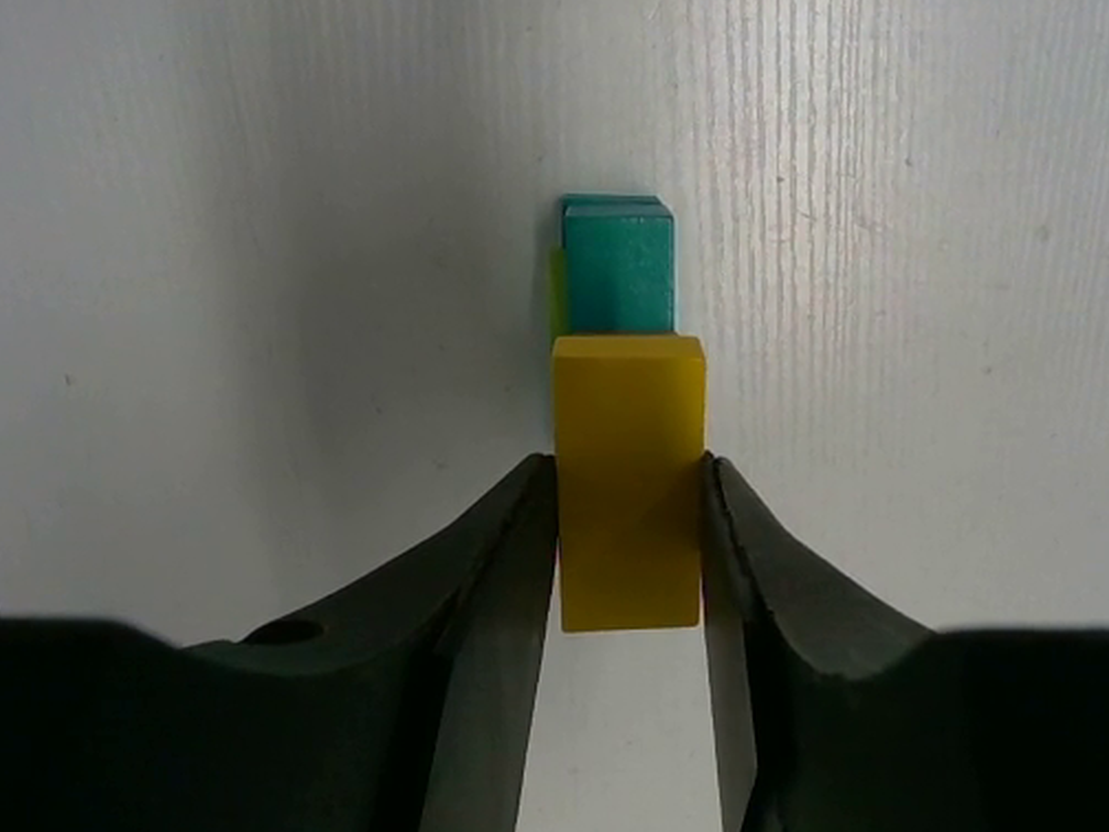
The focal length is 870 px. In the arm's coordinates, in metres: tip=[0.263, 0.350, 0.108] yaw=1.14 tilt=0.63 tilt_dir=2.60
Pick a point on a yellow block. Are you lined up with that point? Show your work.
Yellow block: at (628, 392)
Spot straight below the gripper: (628, 474)
Error right in the picture: about -0.001 m
Error up in the picture: about 0.016 m
Picture right, in the arm's axes = (cos(yaw), sin(yaw)) = (cos(1.14), sin(1.14)) = (0.418, 0.909)
Picture up, in the arm's axes = (-sin(yaw), cos(yaw)) = (-0.909, 0.418)
Move = error right * picture right + error up * picture up = -0.001 * (0.418, 0.909) + 0.016 * (-0.909, 0.418) = (-0.015, 0.006) m
Target = tip + move = (0.263, 0.350) + (-0.015, 0.006) = (0.248, 0.356) m
Length of the move = sqrt((-0.015)^2 + 0.006^2) = 0.016 m
Lined up (within 0.02 m)? 0.016 < 0.02, so yes
